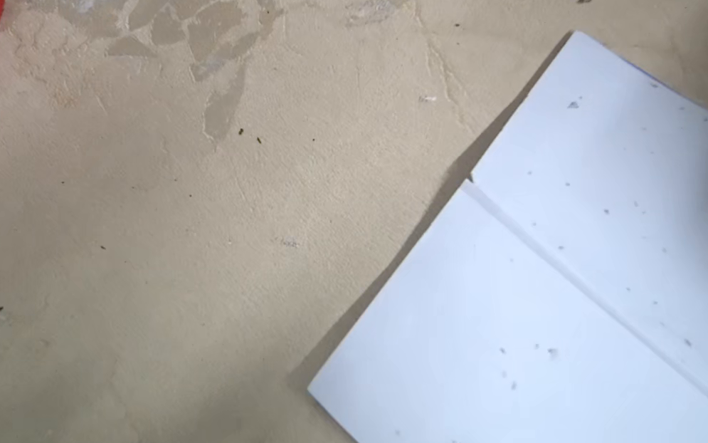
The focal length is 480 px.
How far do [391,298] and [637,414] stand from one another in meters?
0.084

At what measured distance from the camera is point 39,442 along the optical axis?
0.533 ft

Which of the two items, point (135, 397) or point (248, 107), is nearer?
point (135, 397)

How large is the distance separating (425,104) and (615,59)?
75 millimetres

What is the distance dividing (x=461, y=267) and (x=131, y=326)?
0.402ft

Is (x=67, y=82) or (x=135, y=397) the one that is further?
(x=67, y=82)

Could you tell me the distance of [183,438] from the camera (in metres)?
0.163

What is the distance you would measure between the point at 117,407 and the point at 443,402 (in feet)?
0.373

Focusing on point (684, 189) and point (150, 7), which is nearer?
point (684, 189)

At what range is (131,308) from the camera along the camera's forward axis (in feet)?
0.569

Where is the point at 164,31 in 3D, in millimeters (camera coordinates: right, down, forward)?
(-85, -79, 203)

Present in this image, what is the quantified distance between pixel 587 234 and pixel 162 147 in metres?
0.164

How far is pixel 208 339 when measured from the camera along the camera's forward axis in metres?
0.171

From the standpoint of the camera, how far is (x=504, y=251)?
6.97 inches

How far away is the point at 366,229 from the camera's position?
180 mm

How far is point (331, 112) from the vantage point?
19.2cm

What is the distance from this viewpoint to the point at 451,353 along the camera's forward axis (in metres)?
0.169

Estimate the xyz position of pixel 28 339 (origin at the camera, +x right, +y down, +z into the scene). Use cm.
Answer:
(-12.3, 4.2, 17.1)

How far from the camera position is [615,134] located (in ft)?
0.613

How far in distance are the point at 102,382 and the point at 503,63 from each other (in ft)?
0.625

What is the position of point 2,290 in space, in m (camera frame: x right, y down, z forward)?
(-0.138, 0.025, 0.175)
